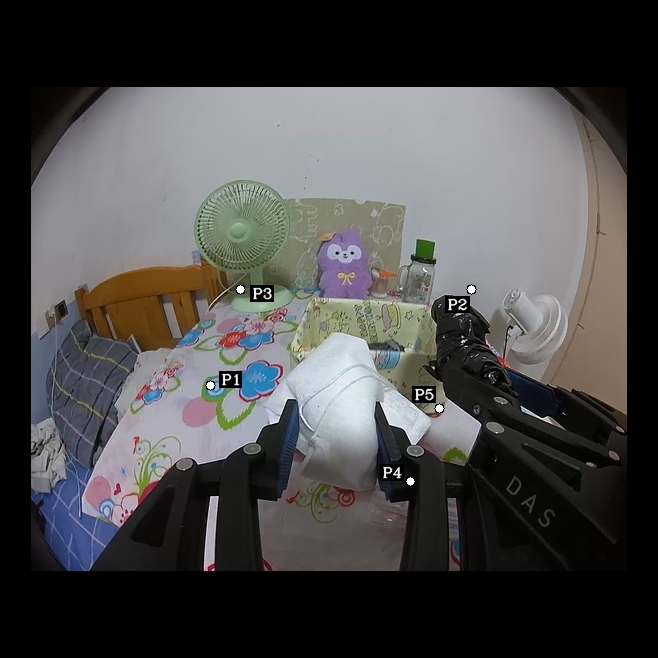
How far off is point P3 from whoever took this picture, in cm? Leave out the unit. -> 69.8
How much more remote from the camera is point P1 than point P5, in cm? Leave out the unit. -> 5.1
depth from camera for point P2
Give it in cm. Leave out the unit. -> 71.8
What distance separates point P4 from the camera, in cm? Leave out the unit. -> 6.4
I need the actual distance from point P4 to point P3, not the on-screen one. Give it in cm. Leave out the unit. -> 74.9
